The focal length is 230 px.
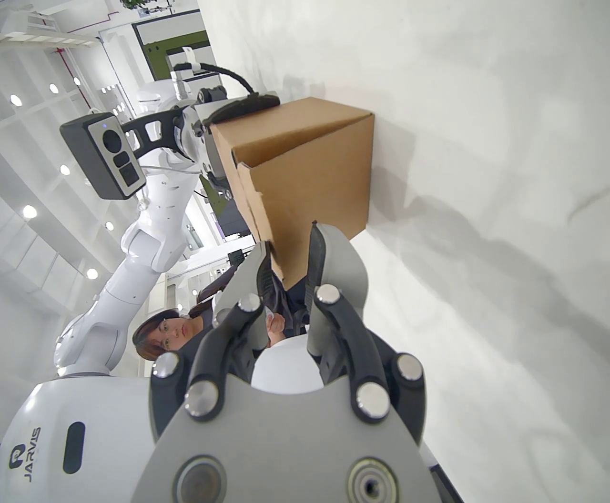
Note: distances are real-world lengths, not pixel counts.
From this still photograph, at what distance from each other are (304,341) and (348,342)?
1.577 feet

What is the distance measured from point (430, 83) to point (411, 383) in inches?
4.12

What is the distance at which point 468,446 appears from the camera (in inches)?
5.79

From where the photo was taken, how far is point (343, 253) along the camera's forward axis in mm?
97

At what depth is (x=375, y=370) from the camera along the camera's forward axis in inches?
2.40

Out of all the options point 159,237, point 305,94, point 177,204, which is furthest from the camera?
point 159,237

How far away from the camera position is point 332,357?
0.257ft

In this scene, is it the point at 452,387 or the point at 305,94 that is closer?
the point at 452,387

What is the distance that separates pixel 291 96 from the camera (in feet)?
0.68

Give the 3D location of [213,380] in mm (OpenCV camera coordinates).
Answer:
(-22, 38, 59)

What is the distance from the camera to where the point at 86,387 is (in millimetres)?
358

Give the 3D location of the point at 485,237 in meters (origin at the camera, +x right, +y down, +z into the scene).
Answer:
(0.075, 0.000, 0.085)

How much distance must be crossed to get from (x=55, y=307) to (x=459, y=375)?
5744 millimetres

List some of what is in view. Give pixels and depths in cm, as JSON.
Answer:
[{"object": "carton", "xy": [309, 162], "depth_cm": 10.7}]

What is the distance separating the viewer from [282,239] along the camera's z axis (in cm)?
11.8

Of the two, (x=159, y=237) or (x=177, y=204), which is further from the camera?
(x=159, y=237)

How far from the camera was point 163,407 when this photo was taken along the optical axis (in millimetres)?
58

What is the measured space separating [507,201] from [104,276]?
669.8cm
